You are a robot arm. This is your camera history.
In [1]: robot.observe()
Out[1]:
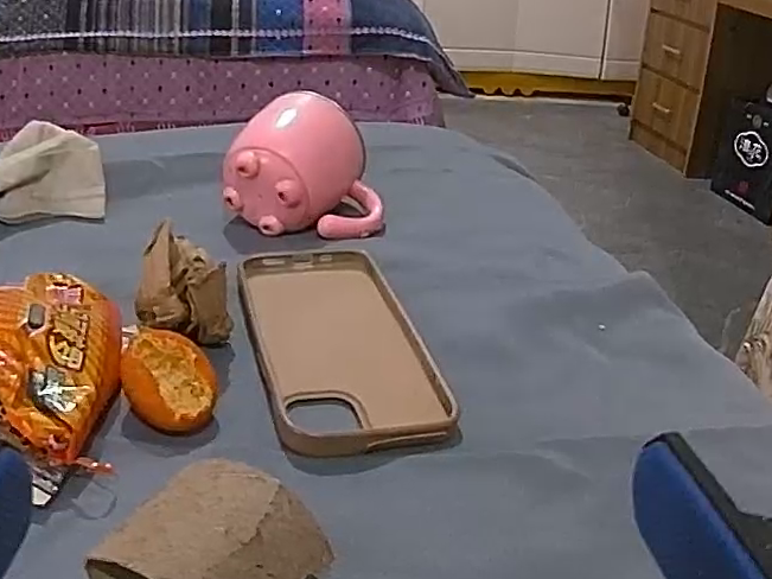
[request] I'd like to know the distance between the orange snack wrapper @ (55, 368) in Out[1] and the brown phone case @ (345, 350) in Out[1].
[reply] It's about 13.3 centimeters.
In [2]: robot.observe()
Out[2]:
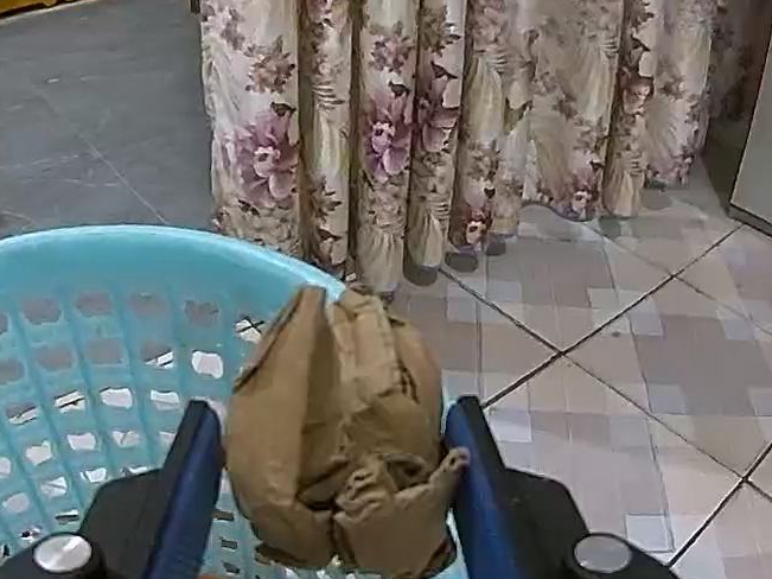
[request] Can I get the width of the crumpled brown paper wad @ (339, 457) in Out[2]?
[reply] My estimate is 3.2 centimeters.
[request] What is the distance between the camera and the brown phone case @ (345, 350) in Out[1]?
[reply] 33.5 centimeters from the camera.
